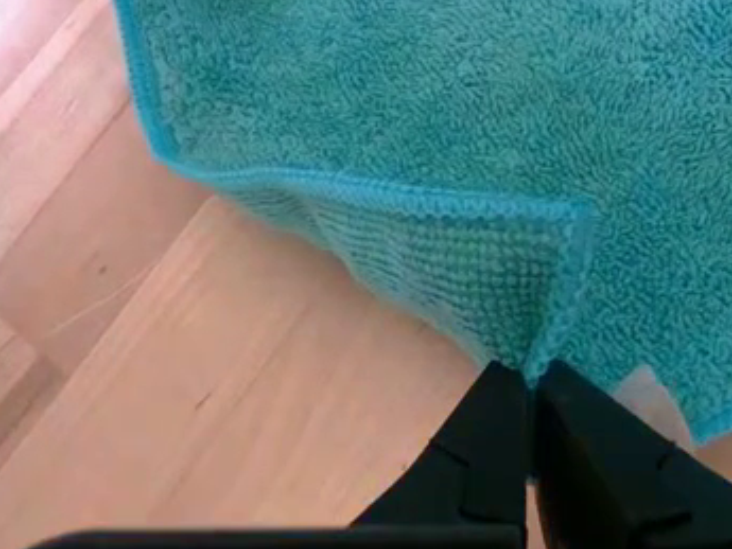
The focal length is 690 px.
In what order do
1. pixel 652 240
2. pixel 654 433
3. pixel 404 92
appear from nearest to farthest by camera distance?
pixel 654 433, pixel 652 240, pixel 404 92

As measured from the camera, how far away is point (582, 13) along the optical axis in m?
0.171

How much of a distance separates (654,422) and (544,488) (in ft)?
0.180

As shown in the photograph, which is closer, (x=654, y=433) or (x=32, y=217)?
(x=654, y=433)

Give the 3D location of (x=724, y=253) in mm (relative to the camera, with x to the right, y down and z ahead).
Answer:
(78, -5, 141)

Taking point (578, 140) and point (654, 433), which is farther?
point (578, 140)

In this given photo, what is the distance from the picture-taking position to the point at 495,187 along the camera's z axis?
6.42 inches

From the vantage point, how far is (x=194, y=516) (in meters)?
0.166

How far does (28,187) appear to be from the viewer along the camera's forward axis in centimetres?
22.1

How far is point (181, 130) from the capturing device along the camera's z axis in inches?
7.48

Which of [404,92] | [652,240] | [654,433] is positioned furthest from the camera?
[404,92]

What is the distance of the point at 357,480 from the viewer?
0.510ft

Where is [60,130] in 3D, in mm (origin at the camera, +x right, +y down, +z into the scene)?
(-93, -45, 226)

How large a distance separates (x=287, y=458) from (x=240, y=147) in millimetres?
80

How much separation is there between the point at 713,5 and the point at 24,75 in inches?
8.34

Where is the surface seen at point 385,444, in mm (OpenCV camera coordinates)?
(5, 38, 156)

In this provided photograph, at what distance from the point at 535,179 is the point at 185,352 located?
98mm

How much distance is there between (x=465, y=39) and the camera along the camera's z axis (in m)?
0.180

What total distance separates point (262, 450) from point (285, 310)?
35mm

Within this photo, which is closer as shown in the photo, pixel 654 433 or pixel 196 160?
pixel 654 433

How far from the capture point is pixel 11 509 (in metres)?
0.182

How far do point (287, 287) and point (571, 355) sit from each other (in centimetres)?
7.5

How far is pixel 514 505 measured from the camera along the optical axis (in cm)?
6.1
